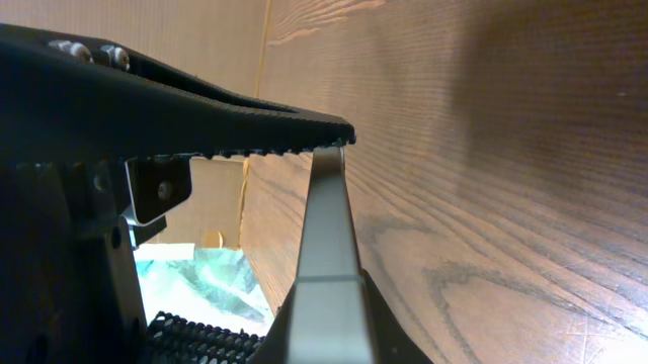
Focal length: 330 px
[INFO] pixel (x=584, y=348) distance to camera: 0.146 meters
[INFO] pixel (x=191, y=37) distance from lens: 0.632 meters
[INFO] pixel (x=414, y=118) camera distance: 0.259 meters
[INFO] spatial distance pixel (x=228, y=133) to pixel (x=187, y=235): 0.732 meters
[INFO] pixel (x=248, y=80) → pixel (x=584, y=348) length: 0.670 meters
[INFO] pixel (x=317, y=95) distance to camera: 0.430 meters
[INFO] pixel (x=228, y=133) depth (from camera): 0.067 meters
